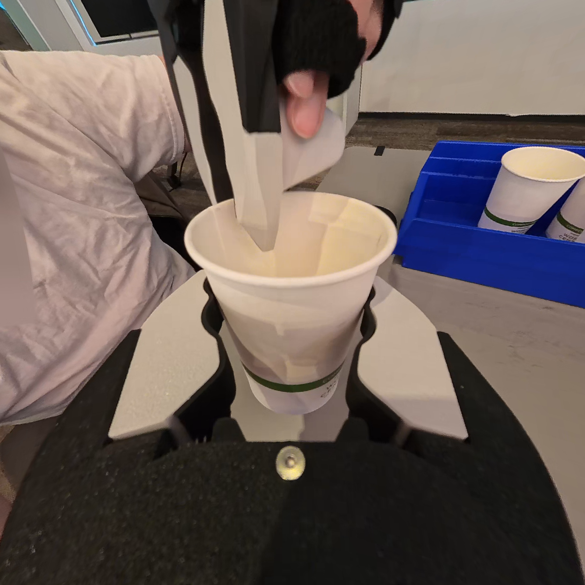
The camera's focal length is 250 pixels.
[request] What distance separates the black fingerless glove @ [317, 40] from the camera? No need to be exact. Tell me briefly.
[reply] 0.08 m.
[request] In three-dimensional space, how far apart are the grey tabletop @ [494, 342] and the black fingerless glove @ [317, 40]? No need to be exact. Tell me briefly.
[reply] Straight line: 0.36 m.
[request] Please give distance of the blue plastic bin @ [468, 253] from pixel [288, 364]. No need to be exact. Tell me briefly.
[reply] 0.32 m
